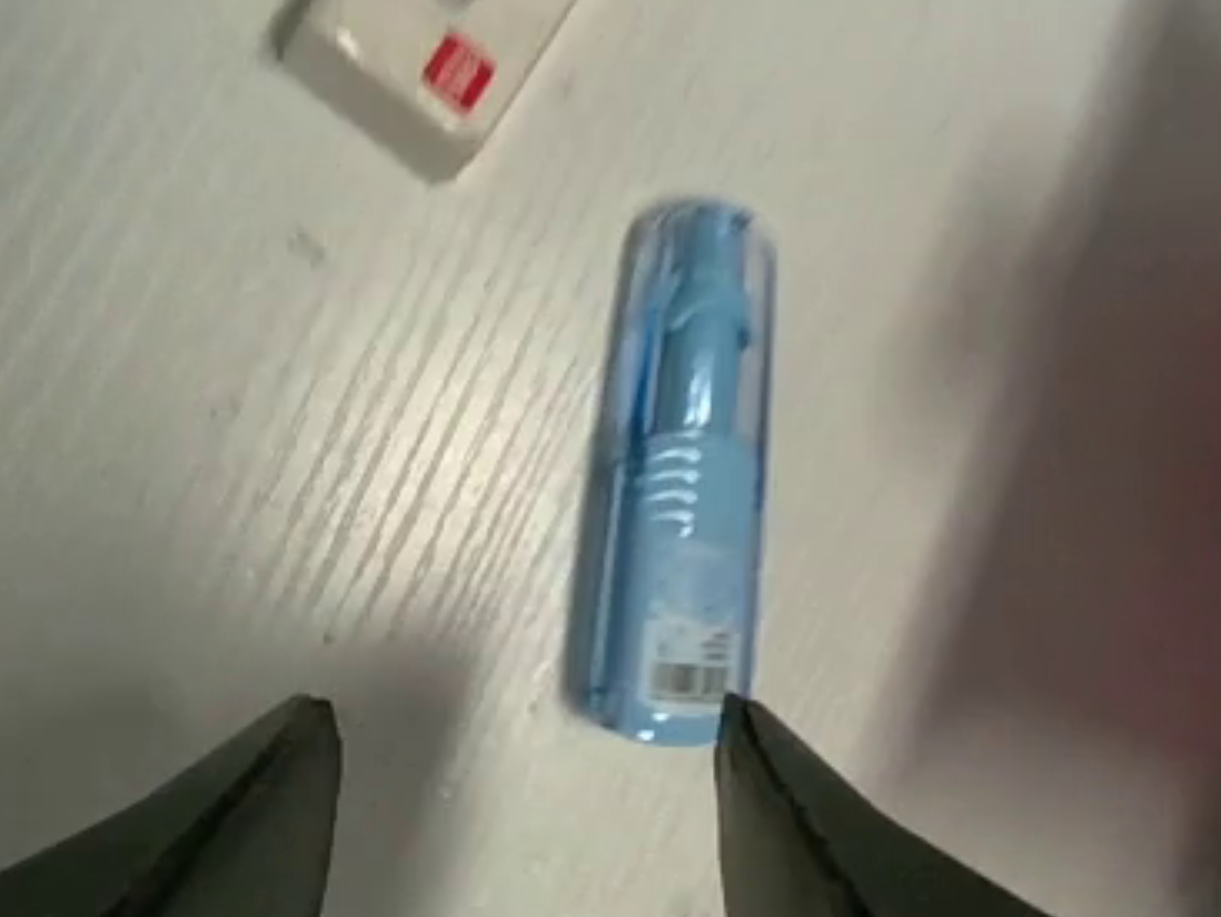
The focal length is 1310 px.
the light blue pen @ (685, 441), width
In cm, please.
2.4 cm.
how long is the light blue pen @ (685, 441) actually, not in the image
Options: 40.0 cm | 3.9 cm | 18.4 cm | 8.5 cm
8.5 cm
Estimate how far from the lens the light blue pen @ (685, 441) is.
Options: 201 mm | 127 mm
201 mm
